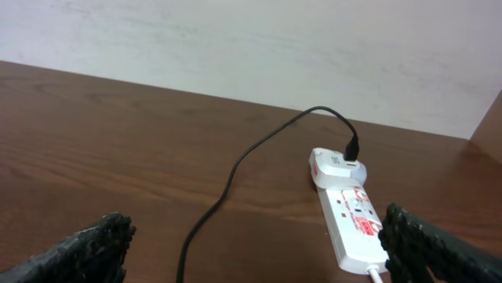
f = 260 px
### How far would the fingers have to move in a straight line to touch the white adapter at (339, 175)? Tell me briefly.
Something like 0.269 meters.

